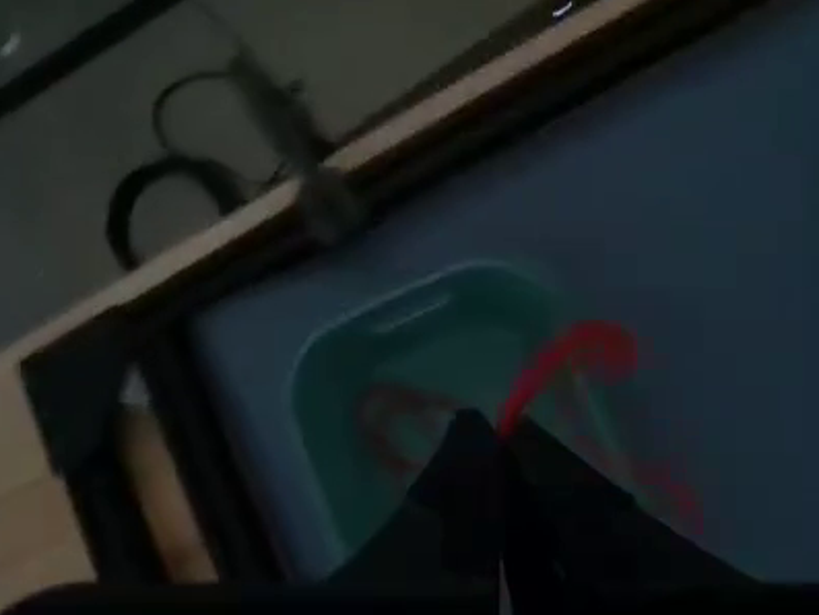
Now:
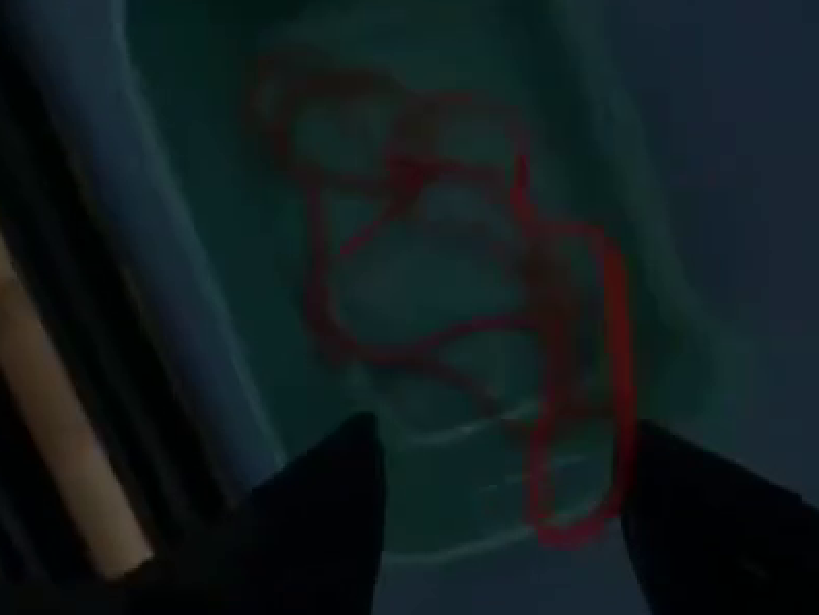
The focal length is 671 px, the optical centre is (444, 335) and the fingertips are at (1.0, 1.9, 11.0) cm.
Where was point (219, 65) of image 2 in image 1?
[341, 399]
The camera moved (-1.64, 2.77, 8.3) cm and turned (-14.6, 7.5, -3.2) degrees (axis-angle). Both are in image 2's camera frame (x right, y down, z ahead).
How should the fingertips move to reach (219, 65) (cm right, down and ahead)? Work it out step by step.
Same point in image 1: (341, 399)
Lens distortion: small
Without the rotation = (341, 399) rotated by (14.6, -7.5, 3.2) degrees = (248, 217)
Disparity in y = 217 − 65 = 152 px
Pixels from centre = 217 − 335 = -118 px
Depth = (focal length × move down − pixels from centre × move ahead) / disparity = (671 × 2.77 − (-118) × 8.3) / 152 = (1858.67 − (-979.4)) / 152 = 2838.07 / 152 = 18.7 cm
Right of the camera = (x − centre x) × depth / focal length = (219 − 444) × 18.7 / 671 = -6.3 cm
Down from the camera = (y − centre y) × depth / focal length = (65 − 335) × 18.7 / 671 = -7.5 cm
Offset = (right, down, depth) − fingertips = (-6.3, -7.5, 18.7) − (1.0, 1.9, 11.0) = (-7.3, -9.4, 7.7) cm
Between the fingers? no
